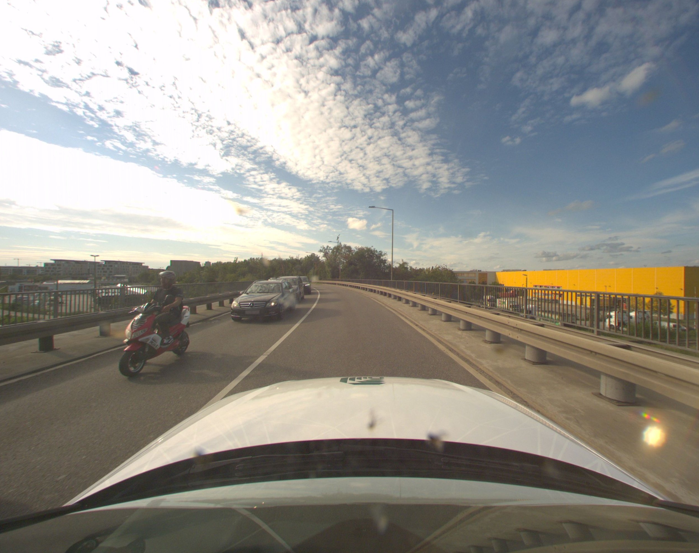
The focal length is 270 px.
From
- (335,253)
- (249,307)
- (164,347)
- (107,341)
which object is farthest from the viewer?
(335,253)

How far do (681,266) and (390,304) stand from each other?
99.7 metres

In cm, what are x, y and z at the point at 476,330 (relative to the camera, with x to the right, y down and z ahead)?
(321, 134, 671)

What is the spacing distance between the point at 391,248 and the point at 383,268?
28806 mm

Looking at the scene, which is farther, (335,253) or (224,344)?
(335,253)

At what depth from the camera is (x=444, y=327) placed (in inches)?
286

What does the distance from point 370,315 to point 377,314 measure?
0.43 meters

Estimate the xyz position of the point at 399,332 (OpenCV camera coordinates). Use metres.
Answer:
(1.36, 1.48, 7.18)

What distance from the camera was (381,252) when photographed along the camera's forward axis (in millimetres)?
58899

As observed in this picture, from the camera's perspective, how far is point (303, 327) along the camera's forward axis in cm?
823

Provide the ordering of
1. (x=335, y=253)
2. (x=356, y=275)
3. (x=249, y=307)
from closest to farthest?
1. (x=249, y=307)
2. (x=356, y=275)
3. (x=335, y=253)

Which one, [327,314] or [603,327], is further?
[327,314]

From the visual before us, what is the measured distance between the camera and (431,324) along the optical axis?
7.77 metres

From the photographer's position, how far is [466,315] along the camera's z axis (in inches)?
241

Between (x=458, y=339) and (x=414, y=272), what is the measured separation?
6100 cm

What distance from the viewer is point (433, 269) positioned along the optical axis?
69.0 metres

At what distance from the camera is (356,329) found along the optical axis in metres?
7.72

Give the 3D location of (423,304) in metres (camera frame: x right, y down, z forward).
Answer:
(2.67, 0.98, 9.61)

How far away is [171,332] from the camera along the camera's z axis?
520 cm

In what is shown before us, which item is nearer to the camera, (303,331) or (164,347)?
(164,347)

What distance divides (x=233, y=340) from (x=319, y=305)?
746 centimetres

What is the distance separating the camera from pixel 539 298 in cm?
789

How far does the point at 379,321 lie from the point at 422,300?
1949mm
